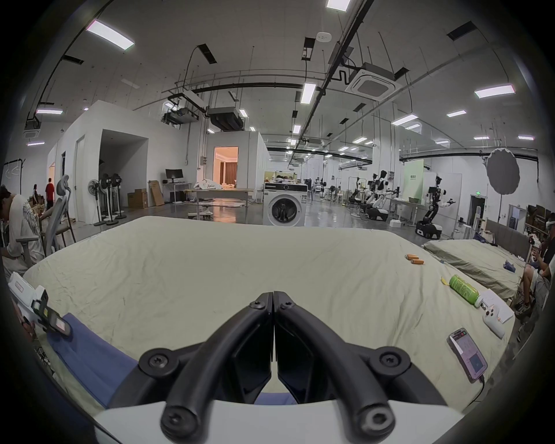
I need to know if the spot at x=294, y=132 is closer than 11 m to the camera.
Yes.
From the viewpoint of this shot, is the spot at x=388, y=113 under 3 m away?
No.
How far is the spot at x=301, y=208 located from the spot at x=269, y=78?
It comes to 5.80 m.
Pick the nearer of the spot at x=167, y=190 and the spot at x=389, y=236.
The spot at x=389, y=236 is the nearer one.
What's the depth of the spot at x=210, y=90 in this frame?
It's roughly 3.58 m from the lens.
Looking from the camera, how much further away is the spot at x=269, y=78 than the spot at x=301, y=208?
by 2.40 m
